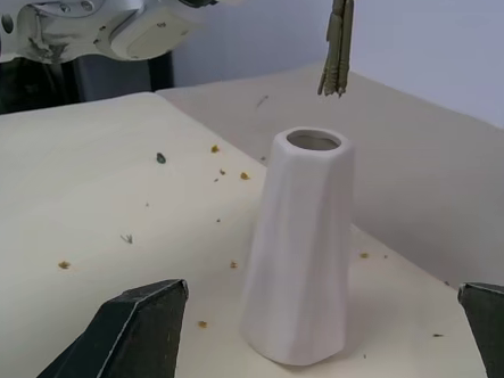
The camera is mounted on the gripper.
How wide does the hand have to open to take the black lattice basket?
This photo doesn't show any black lattice basket.
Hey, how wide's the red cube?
I don't see any red cube in this image.
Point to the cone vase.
x=302, y=260
